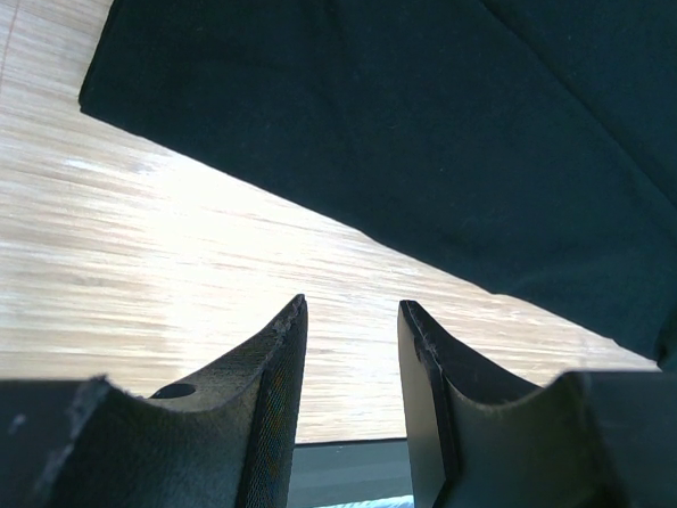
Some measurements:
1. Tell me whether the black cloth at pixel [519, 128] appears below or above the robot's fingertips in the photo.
Above
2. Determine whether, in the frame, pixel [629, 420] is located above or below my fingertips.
Below
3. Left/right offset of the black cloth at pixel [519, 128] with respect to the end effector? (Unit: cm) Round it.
Right by 9 centimeters
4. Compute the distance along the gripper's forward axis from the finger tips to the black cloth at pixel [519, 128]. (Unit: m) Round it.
~0.13 meters
